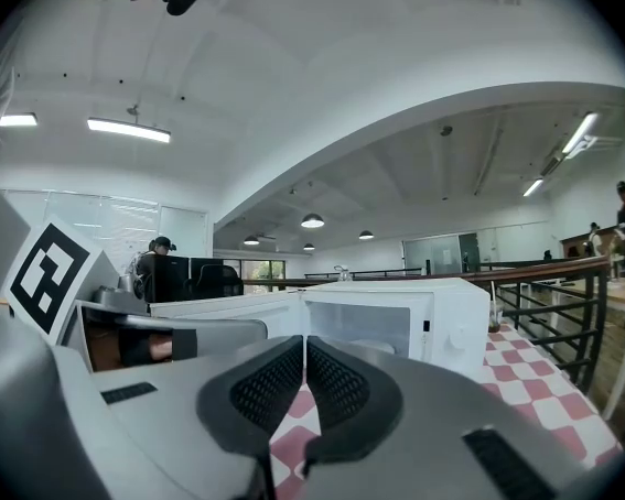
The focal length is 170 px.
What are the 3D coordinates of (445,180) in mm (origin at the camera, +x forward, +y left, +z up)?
(3312, -3273, 1740)

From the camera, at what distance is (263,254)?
571.6cm

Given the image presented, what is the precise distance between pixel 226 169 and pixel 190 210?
3.589 ft

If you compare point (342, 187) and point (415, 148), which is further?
point (342, 187)

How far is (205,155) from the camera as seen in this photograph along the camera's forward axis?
2.65 metres

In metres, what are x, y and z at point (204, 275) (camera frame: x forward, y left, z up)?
(1.147, 0.842, -0.198)

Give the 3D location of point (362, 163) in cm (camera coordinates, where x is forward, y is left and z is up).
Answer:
(325.2, -105.4, 183.8)

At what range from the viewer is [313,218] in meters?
3.52

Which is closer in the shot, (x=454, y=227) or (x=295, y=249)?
(x=454, y=227)

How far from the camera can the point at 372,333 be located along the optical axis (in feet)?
1.89

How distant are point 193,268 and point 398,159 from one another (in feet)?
12.85

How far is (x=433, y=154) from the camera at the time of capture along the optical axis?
266.3 cm

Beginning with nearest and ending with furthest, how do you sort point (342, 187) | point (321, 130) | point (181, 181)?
point (321, 130) → point (181, 181) → point (342, 187)

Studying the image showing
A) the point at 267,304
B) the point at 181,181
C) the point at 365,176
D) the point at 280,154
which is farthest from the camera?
the point at 365,176

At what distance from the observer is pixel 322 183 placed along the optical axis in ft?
12.63

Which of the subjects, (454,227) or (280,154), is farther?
(454,227)

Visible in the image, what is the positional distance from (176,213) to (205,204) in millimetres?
600

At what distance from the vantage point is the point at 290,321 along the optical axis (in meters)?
0.42

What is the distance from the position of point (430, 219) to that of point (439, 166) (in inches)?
74.06

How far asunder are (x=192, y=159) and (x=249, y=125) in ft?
4.91

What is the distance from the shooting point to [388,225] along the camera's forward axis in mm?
5081

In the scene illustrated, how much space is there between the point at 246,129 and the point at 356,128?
197.8 centimetres

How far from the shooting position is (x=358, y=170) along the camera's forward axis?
11.374 ft
